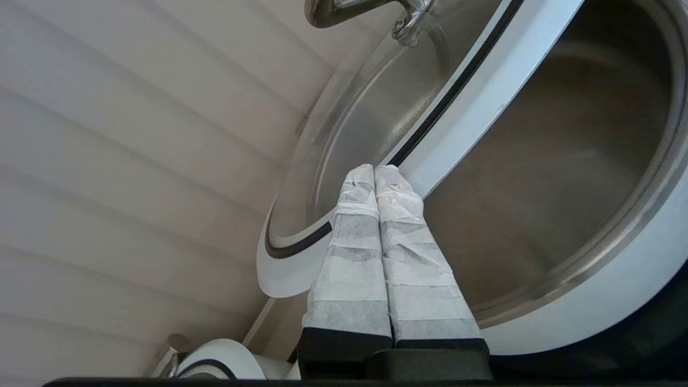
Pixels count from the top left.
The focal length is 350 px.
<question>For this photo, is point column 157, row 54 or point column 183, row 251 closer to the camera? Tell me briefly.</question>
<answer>Closer: point column 157, row 54</answer>
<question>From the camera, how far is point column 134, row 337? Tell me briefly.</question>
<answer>About 47.0 centimetres from the camera.</answer>
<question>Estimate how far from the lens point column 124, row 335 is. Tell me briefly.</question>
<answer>46.3 centimetres.</answer>
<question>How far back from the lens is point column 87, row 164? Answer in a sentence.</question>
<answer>It's roughly 38.8 centimetres from the lens.</answer>
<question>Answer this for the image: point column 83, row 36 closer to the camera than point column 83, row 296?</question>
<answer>yes</answer>
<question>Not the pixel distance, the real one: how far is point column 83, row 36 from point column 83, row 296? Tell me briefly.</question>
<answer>Roughly 30.0 centimetres.</answer>
